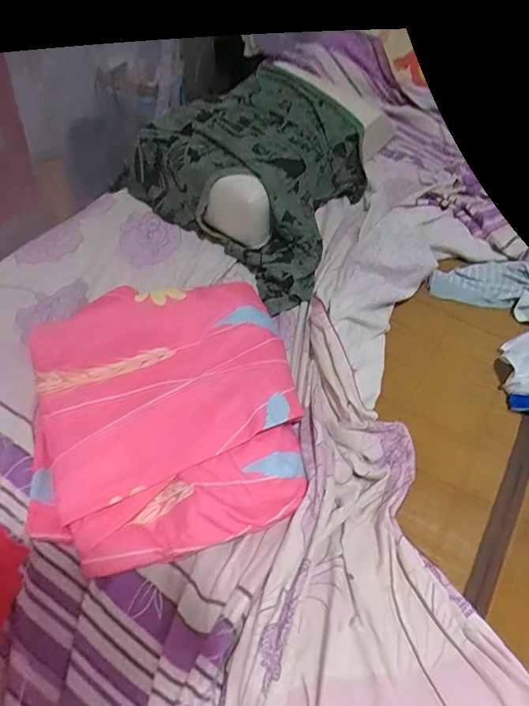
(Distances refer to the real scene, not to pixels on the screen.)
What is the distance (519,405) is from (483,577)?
0.926 feet

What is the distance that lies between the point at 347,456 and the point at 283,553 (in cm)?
17.5

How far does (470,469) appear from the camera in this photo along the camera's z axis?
2.257 ft

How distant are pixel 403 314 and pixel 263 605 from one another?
55.3 centimetres

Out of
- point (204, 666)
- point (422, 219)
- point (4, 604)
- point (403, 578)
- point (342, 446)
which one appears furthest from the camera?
point (422, 219)

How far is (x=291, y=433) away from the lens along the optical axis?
26.57 inches

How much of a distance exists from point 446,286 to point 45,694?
2.899ft

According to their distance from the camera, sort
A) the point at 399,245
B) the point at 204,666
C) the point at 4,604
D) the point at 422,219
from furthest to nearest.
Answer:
the point at 422,219 > the point at 399,245 > the point at 204,666 > the point at 4,604

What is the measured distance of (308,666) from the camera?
1.698ft

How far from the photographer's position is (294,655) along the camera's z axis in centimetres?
51.8

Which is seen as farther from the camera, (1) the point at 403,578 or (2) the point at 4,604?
(1) the point at 403,578

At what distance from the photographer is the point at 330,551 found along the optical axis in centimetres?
60.4

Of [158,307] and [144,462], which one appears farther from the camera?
[158,307]

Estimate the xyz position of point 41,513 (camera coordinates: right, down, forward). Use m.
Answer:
(-0.275, 0.198, 0.577)

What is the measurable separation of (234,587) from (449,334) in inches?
22.23

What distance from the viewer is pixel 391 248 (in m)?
0.868

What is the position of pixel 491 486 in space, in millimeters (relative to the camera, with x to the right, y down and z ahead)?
(324, 190, 669)

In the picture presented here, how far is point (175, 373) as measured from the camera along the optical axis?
27.04 inches

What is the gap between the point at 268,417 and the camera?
25.48 inches

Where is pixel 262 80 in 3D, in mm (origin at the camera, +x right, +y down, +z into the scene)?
(-5, -622, 1070)

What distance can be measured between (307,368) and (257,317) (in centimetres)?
11.8

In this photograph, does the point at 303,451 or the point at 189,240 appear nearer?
the point at 303,451

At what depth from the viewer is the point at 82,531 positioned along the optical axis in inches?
22.02
